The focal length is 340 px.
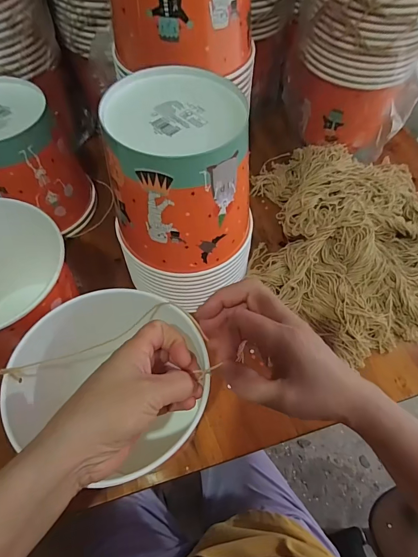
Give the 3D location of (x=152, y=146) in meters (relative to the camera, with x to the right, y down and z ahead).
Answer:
(-0.046, -0.103, 0.318)

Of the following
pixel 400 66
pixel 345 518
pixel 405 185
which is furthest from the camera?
pixel 345 518

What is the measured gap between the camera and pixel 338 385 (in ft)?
0.79

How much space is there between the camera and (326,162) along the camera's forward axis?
1.773 feet

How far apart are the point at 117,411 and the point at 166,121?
260 mm

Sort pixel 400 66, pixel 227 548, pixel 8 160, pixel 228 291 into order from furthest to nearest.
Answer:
1. pixel 400 66
2. pixel 8 160
3. pixel 227 548
4. pixel 228 291

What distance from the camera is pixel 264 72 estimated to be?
25.40 inches

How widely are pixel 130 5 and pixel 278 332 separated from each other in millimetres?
347

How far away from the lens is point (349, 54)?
1.635ft

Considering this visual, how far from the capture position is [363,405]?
0.24 meters

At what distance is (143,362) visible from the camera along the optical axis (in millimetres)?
237

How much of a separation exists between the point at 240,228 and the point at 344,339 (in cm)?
18.3

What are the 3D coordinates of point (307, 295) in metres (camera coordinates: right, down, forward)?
(0.126, 0.029, 0.437)

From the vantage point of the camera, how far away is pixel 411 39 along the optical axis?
0.47 meters

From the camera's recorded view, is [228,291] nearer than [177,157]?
Yes

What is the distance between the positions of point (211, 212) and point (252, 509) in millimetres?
430

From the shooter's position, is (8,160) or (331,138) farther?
(331,138)

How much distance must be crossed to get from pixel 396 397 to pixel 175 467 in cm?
27.8

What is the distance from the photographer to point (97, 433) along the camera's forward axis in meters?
0.19

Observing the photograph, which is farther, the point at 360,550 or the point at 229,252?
the point at 360,550

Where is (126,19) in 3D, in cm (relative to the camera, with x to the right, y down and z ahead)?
(-7.9, -24.4, 40.1)

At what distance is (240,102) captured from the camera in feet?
1.16

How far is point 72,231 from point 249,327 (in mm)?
379
